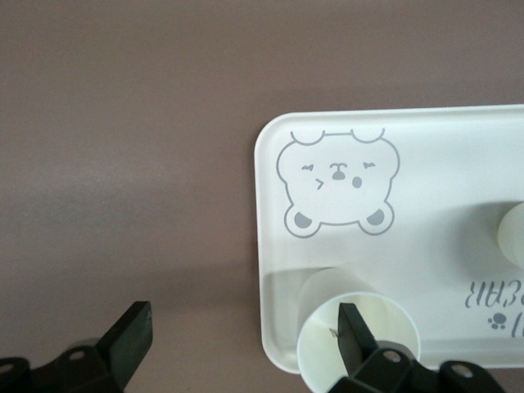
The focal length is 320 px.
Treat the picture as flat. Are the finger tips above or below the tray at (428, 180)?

below

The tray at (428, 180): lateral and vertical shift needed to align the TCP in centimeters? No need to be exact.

15 to the right / 7 up

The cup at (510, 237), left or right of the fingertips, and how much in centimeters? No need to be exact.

21 to the right

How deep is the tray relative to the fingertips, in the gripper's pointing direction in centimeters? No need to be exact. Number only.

11

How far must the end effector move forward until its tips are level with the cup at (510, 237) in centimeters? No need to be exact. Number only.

9

